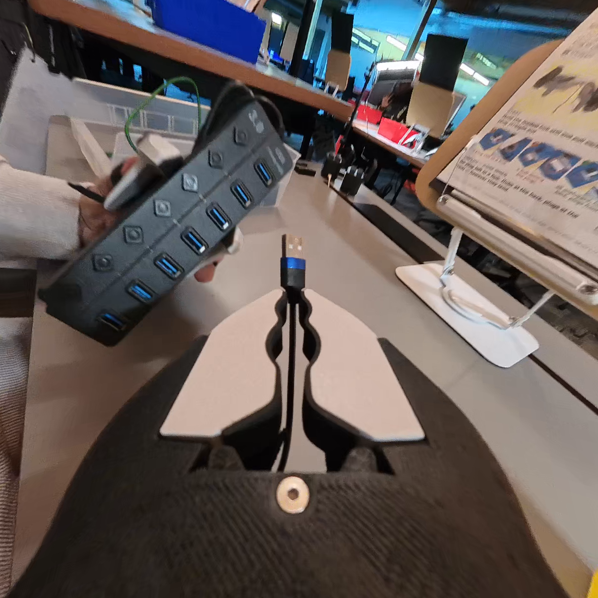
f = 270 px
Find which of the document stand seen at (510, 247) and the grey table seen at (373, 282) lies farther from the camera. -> the grey table
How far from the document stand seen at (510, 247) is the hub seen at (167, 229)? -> around 37.0 cm
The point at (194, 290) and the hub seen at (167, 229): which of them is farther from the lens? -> the point at (194, 290)
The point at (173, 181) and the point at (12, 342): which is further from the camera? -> the point at (12, 342)
